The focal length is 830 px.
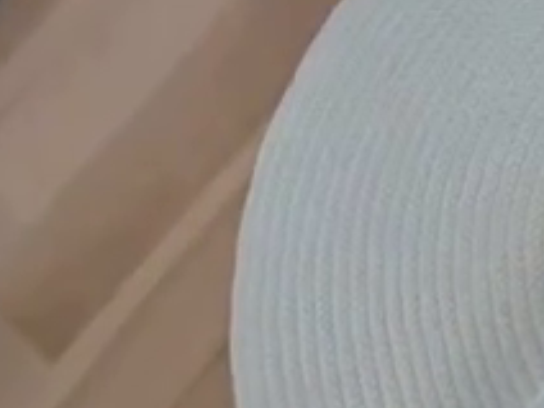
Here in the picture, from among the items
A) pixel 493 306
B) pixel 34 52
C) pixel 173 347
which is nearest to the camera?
pixel 493 306

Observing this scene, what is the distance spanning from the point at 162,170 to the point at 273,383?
0.293ft

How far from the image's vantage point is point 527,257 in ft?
0.783

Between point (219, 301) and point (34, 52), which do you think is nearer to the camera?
point (219, 301)

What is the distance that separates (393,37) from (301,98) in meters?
0.038

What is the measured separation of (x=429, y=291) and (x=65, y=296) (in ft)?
0.402

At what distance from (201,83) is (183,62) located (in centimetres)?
1.2

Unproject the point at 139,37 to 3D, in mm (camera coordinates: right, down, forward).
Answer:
(-47, -60, 327)

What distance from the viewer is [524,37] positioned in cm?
27.2

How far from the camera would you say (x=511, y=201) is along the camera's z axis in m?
0.248

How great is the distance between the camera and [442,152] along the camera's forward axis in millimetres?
262

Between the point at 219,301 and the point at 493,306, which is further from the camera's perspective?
the point at 219,301

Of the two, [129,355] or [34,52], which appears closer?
[129,355]

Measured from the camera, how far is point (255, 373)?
249mm

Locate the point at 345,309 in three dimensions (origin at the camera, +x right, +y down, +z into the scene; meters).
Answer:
(0.022, 0.032, 0.250)

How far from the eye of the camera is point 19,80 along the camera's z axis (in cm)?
33.5

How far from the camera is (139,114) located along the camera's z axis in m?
0.310

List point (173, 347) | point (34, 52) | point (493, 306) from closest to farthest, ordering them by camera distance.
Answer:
point (493, 306)
point (173, 347)
point (34, 52)

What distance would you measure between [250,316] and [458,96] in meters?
0.097

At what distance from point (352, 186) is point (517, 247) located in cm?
5.6

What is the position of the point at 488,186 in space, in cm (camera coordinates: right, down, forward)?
(6.7, -0.6, 25.3)

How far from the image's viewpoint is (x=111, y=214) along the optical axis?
295mm

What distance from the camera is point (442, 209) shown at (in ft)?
0.833
